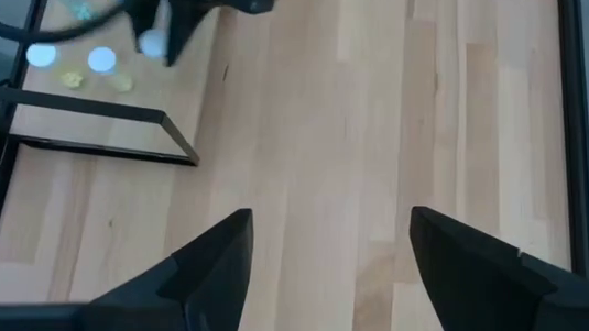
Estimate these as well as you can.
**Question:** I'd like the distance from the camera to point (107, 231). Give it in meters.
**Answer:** About 0.428 metres.

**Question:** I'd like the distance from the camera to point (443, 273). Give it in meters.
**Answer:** About 0.087 metres.

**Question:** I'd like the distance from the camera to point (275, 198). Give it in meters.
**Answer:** About 0.451 metres.

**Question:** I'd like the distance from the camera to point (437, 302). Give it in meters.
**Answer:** About 0.091 metres.

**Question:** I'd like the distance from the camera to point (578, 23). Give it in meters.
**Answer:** About 0.513 metres.

